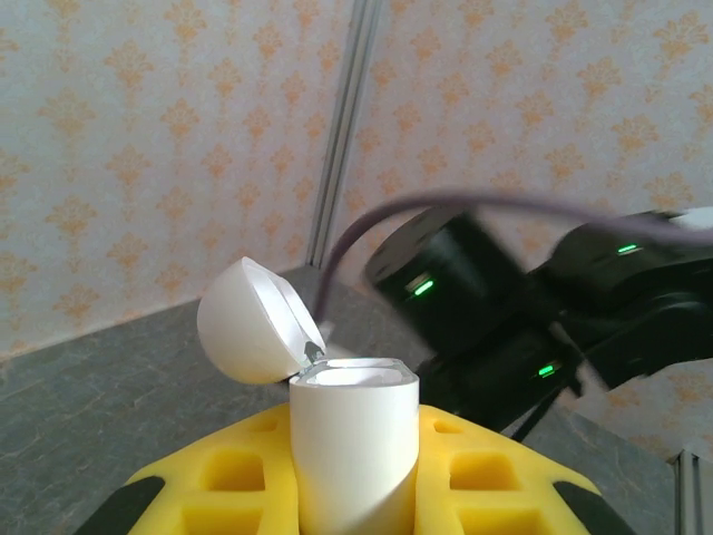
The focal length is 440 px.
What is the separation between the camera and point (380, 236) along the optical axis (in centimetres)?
88.9

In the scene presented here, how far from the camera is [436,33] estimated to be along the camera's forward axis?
2.406 feet

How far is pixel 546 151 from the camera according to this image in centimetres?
67.5

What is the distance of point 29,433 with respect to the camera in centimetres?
44.1

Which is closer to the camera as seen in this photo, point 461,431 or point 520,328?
point 461,431

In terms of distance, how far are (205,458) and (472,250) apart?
170 mm

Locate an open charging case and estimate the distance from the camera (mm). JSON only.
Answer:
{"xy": [351, 436], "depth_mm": 62}

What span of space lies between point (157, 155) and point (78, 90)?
0.410ft

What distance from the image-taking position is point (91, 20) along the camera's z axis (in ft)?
1.570

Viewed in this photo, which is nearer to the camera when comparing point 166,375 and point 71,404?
point 71,404

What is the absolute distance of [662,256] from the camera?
204 millimetres

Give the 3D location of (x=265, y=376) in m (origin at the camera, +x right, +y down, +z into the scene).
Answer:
(-0.013, 0.017, 0.069)

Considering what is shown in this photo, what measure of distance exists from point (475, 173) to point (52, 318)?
26.40 inches

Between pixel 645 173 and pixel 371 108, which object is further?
pixel 371 108

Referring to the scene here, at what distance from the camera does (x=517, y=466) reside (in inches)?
2.55

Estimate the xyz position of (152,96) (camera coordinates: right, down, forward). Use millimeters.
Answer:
(-258, -223, 564)

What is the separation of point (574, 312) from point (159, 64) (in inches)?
22.19

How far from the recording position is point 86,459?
428 millimetres
